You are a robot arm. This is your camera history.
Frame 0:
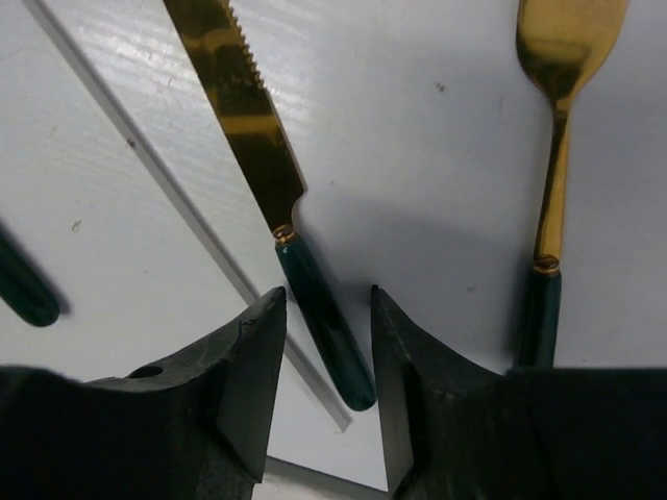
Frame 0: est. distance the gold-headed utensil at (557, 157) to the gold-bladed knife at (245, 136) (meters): 0.091
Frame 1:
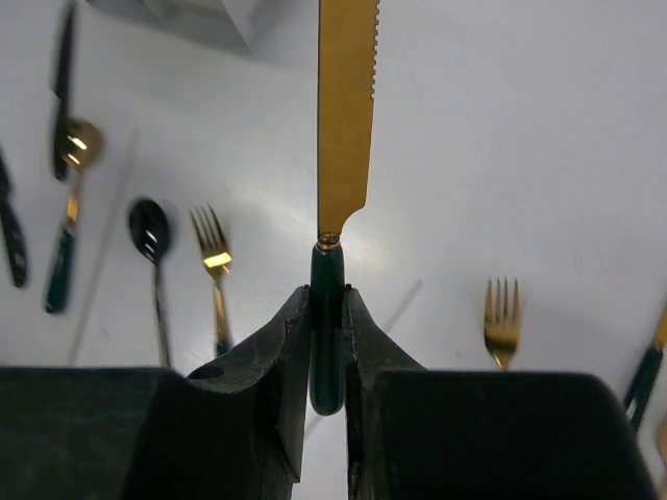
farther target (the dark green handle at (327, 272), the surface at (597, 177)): surface at (597, 177)
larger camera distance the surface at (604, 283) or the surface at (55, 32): surface at (55, 32)
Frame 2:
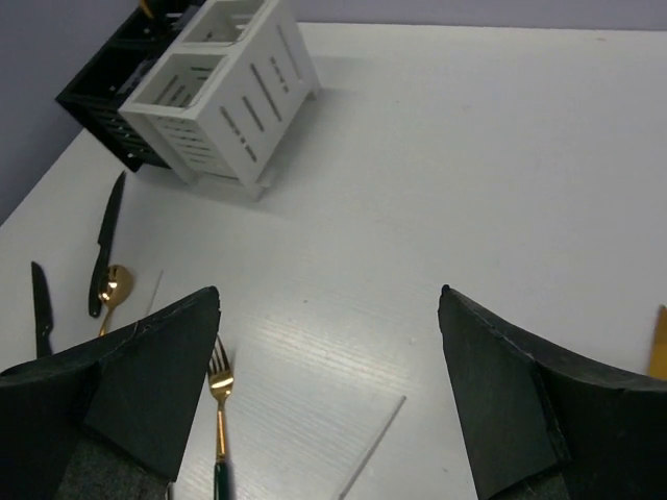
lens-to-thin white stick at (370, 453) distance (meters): 0.317
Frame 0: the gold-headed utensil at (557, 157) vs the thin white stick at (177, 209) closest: gold-headed utensil
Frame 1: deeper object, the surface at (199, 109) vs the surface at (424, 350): surface at (199, 109)
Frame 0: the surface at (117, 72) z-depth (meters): 0.120
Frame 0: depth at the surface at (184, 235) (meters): 0.147
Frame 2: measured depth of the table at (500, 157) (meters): 0.417
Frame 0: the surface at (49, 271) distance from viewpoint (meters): 0.167
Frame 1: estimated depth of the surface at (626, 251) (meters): 0.282
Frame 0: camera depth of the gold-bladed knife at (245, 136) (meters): 0.125
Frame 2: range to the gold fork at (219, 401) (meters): 0.367
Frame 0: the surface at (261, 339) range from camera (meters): 0.105
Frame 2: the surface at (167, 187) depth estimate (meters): 0.528
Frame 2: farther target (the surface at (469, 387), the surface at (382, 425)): surface at (382, 425)
